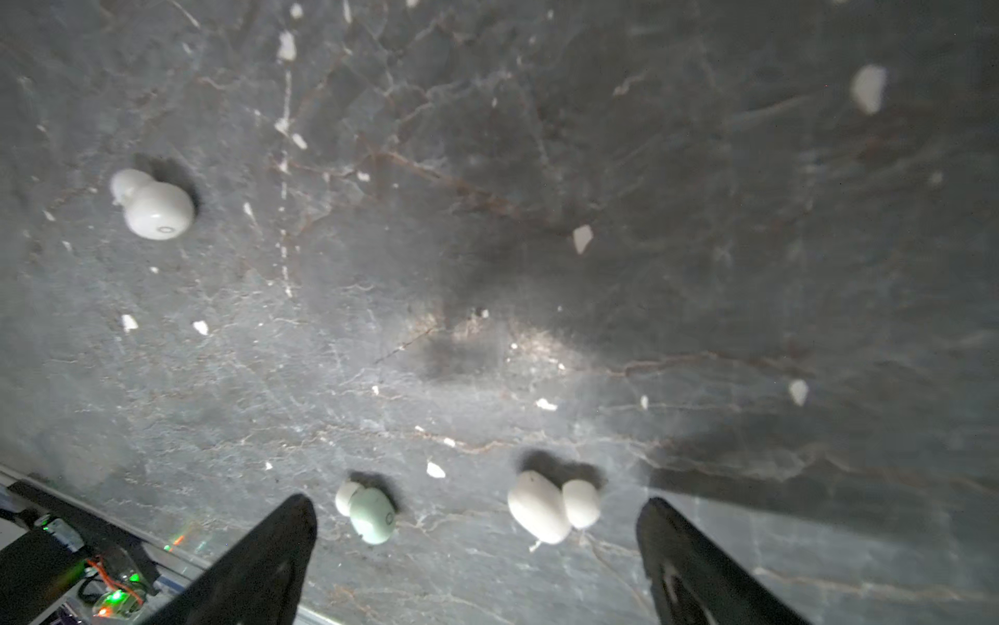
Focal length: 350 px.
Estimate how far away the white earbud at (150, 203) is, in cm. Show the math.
True size ≈ 1.8 cm
Endpoints: (137, 234), (159, 182)
Size in the image = √((159 − 137)² + (234 − 182)²) = 56 px
Depth = focal length × true size ÷ size in the image = 350 × 1.8 ÷ 56 = 11.2 cm
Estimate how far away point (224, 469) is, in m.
0.192
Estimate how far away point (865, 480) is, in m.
0.083
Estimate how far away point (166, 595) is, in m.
0.330
